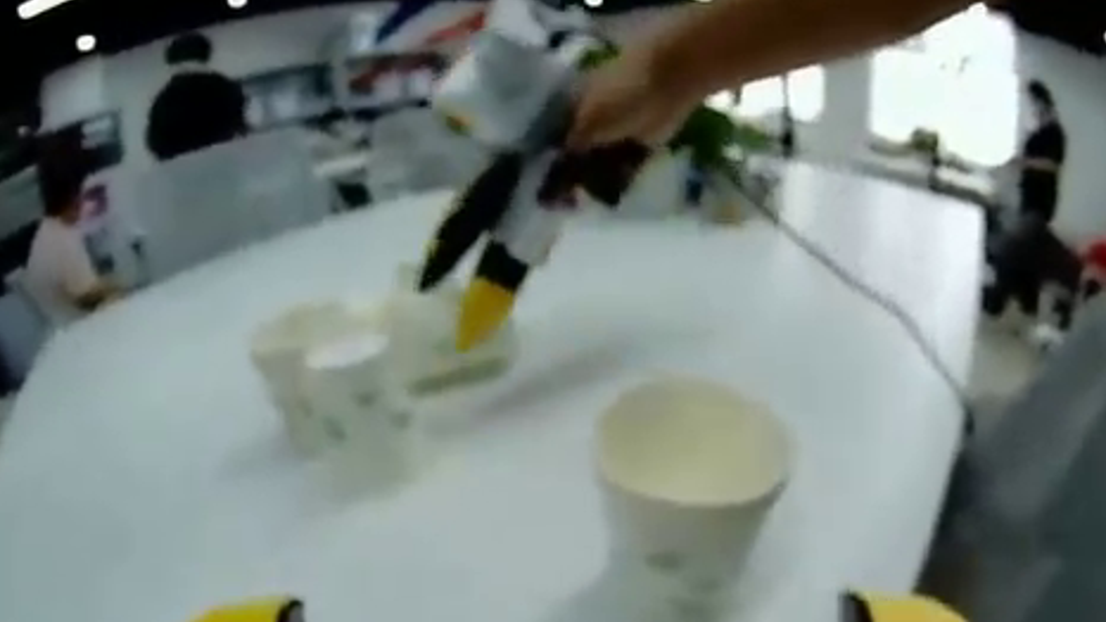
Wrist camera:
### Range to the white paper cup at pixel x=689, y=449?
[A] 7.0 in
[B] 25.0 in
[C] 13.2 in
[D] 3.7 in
A

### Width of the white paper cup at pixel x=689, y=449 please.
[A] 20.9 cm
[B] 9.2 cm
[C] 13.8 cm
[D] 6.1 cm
D

